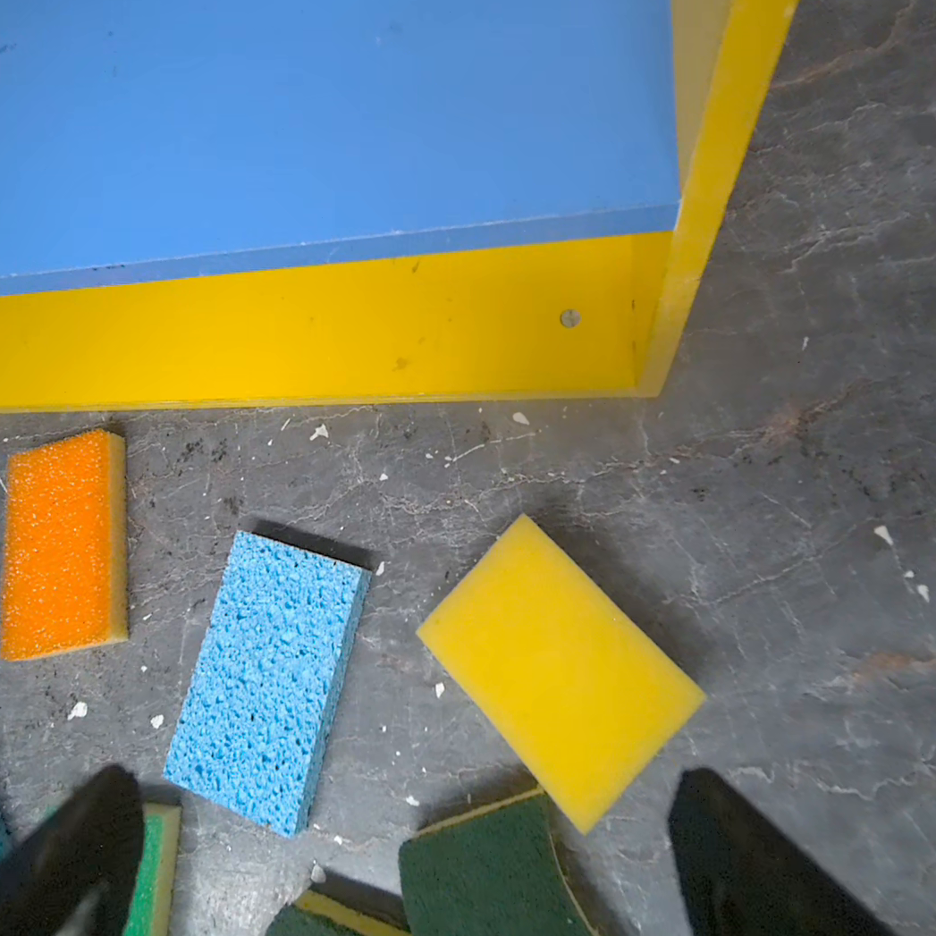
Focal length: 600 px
To shift the view from the light blue sponge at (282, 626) toward the scourer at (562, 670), should the camera pan right or left?
Answer:
right
Does a tool sliding straight from the scourer to the light blue sponge move toward the image's left edge?
Answer:
yes
